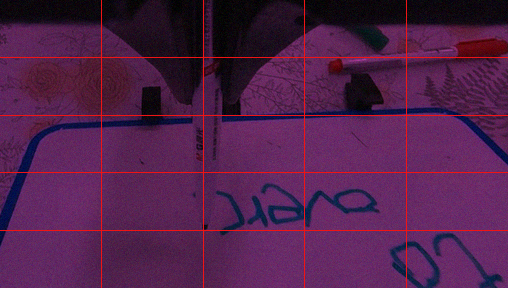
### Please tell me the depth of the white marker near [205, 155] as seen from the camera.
145 millimetres

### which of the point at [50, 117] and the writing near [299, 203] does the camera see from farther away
the point at [50, 117]

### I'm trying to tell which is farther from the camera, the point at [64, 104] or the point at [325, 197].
the point at [64, 104]

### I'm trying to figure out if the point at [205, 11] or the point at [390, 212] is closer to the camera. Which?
the point at [205, 11]

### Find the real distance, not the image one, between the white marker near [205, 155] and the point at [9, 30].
222 millimetres

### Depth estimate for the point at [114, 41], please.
283 millimetres

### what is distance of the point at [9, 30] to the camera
269 millimetres

